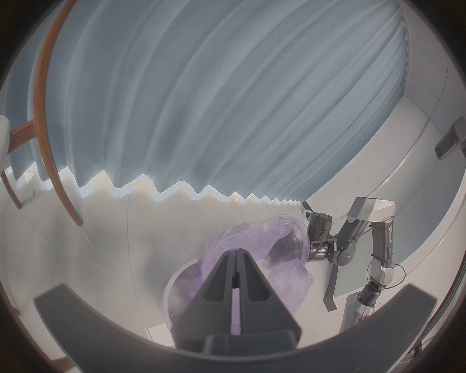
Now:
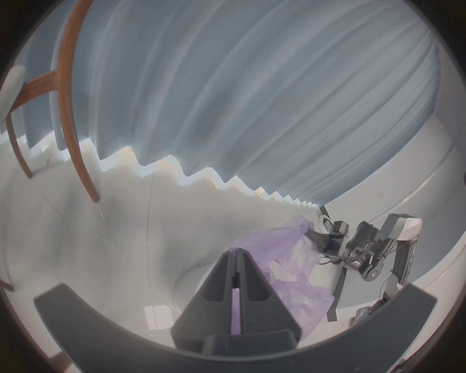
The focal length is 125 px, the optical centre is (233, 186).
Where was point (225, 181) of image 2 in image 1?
[198, 191]
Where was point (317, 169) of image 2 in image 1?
[288, 167]
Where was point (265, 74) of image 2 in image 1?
[213, 90]
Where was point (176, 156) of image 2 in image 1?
[148, 175]
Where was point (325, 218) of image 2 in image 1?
[308, 213]
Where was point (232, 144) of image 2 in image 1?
[198, 156]
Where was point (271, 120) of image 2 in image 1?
[231, 130]
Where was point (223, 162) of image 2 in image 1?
[193, 174]
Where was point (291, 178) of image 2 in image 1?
[264, 180]
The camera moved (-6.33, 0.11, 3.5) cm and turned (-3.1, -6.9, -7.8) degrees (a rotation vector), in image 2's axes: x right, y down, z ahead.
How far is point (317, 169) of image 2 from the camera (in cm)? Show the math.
Same point in image 1: (288, 167)
Lens distortion: too large to triangulate
Estimated depth ≈ 78.1 cm
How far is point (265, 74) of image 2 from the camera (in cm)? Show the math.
Same point in image 1: (213, 90)
Lens distortion: too large to triangulate
Estimated depth ≈ 23.9 cm
